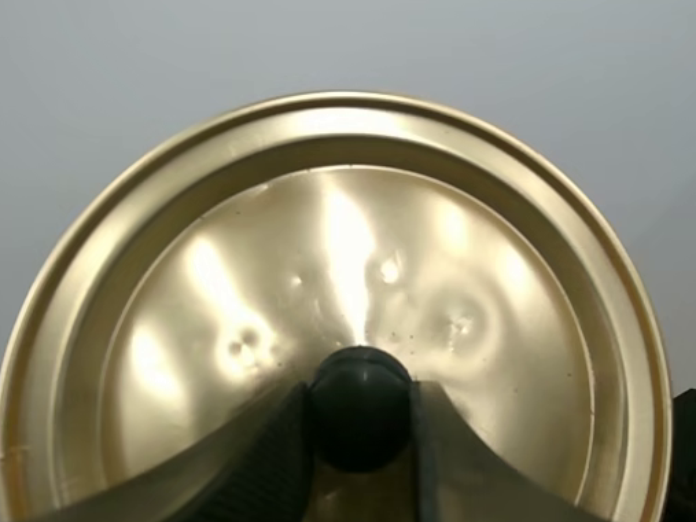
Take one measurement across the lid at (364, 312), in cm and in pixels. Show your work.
Real size ≈ 16.4 cm
Edge pixels: (26, 301), (655, 323)
Size in the image = √((655 - 26)² + (323 - 301)²) = 629 px
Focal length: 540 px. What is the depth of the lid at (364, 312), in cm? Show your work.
Distance from the camera = focal length × real size / size in the image = 540 × 16.4 / 629 = 14.1 cm
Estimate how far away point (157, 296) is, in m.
0.143
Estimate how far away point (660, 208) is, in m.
0.513
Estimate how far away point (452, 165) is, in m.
0.152
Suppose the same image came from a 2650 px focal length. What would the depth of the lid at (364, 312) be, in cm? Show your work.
Distance from the camera = focal length × real size / size in the image = 2650 × 16.4 / 629 = 69.1 cm
